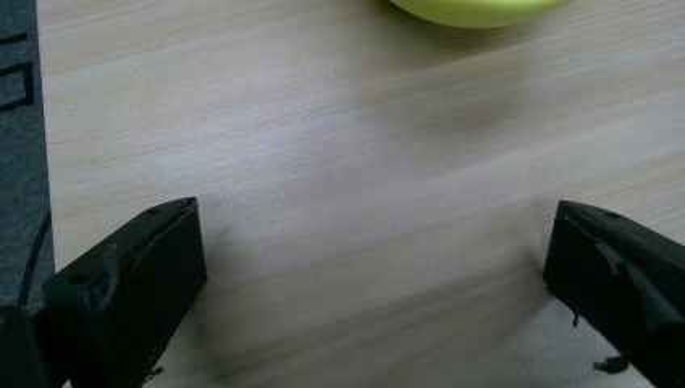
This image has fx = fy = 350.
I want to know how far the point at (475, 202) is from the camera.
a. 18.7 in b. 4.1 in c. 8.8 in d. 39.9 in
b
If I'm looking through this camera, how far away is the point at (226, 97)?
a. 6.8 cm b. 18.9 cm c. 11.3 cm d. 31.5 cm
c
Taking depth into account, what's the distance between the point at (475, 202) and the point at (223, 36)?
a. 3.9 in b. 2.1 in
a
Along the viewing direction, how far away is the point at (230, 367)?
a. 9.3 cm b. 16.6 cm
a
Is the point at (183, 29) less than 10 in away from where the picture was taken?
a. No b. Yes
b
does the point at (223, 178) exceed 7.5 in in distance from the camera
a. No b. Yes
a
